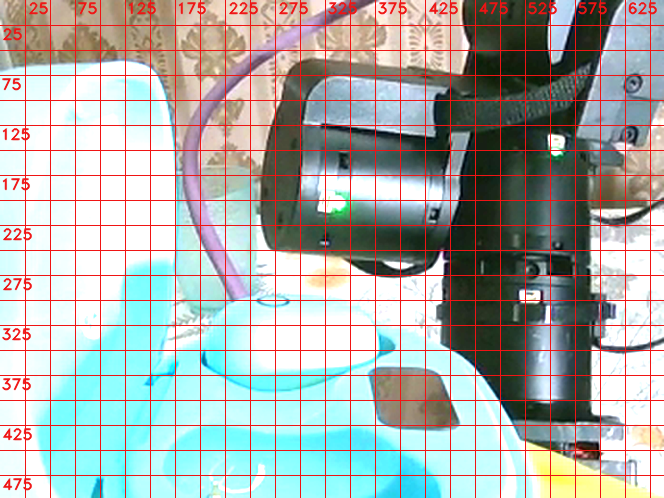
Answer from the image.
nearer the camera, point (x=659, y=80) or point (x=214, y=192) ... point (x=659, y=80)
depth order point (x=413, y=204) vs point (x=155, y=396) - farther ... point (x=413, y=204)
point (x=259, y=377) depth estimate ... 8.3 cm
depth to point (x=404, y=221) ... 25.6 cm
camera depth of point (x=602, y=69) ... 23.6 cm
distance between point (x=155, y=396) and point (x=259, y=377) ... 1.2 cm
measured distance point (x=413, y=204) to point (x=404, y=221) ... 0.7 cm
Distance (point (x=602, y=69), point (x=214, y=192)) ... 36.8 cm
